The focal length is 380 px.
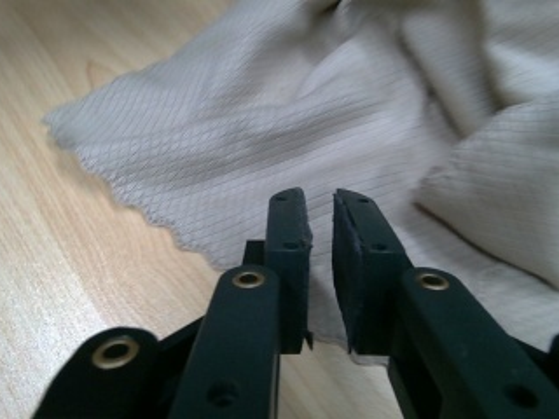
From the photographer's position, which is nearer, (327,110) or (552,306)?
(552,306)

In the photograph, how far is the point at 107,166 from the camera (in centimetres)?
11.9

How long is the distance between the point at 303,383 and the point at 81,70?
0.156 metres

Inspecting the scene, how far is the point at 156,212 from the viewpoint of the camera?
122 mm

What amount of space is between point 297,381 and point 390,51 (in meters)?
0.142

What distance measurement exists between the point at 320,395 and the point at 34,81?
6.64 inches

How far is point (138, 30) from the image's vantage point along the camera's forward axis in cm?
18.0

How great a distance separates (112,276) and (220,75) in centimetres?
7.6

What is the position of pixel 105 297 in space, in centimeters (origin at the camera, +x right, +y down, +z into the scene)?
(-5.4, 2.7, 11.9)

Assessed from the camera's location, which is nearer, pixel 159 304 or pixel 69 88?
pixel 159 304

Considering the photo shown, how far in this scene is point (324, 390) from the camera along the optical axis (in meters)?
0.106

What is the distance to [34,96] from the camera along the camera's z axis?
0.523 feet

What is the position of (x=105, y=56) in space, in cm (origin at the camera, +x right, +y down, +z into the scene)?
(-7.8, -6.9, 17.1)

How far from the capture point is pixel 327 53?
169 mm

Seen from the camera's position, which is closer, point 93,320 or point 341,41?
point 93,320

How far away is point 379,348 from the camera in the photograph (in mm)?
72

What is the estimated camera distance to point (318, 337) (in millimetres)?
112
